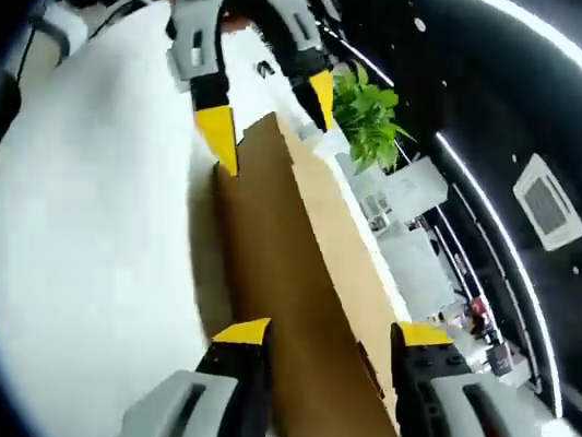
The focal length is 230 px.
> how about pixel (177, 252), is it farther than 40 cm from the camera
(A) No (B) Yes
A
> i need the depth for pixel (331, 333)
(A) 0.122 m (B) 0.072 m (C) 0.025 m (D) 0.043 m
A
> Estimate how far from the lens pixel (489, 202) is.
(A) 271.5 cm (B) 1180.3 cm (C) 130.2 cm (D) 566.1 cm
A
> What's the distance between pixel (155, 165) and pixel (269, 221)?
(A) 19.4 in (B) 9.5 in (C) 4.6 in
C
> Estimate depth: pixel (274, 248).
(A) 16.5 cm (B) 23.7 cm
A
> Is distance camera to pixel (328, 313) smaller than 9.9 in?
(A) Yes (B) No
A
